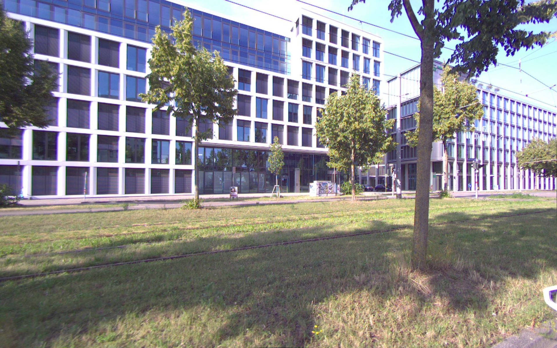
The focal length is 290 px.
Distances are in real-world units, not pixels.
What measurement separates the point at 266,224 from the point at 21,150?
31.8 meters

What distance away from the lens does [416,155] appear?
3.80 meters

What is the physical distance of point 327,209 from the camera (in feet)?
42.7

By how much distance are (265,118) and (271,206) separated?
94.8 ft

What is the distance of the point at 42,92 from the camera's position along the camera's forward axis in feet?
59.2

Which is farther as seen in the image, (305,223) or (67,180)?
(67,180)

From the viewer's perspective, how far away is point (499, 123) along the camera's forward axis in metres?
77.9

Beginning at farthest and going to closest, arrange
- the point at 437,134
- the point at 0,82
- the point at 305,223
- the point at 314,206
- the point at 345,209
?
the point at 437,134, the point at 0,82, the point at 314,206, the point at 345,209, the point at 305,223

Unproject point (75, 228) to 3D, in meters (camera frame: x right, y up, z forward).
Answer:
(-5.95, -1.45, 8.29)

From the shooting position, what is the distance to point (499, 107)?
256ft

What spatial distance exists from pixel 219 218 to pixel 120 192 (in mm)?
26880

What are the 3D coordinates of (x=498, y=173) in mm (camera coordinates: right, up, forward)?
(59451, 773, 77896)

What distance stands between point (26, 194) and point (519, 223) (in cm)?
3756

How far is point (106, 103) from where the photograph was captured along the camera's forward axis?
31.7 m

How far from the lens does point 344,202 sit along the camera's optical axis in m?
16.6

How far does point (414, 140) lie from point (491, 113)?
9176 cm

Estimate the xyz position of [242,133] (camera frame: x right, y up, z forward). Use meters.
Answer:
(-5.39, 5.71, 39.95)

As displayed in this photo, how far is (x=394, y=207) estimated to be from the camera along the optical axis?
13.6 m

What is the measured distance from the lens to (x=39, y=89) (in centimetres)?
1874

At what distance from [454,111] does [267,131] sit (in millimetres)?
25254

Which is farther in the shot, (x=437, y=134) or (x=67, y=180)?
(x=67, y=180)

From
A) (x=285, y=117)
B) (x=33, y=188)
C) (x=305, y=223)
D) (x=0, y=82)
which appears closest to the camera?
(x=305, y=223)
